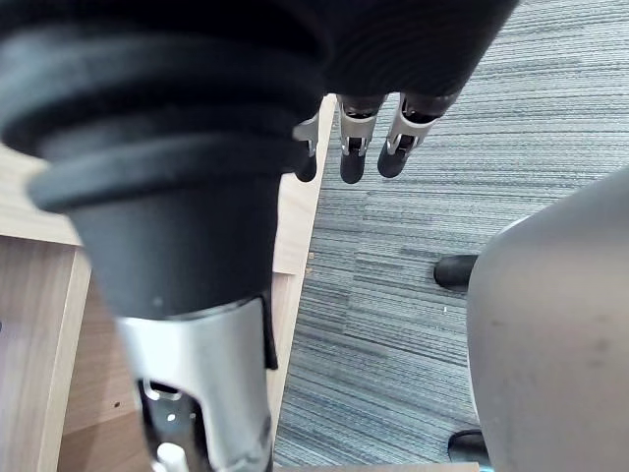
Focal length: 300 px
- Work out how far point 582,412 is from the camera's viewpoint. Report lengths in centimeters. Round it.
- 10 cm.
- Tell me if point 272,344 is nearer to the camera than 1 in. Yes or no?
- No
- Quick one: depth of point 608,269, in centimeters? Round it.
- Looks like 10 cm.
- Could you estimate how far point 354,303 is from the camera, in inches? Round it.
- Depth: 26 in.
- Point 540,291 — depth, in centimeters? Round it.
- Around 12 cm.
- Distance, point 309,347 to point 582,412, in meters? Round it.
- Straight line: 0.61 m.
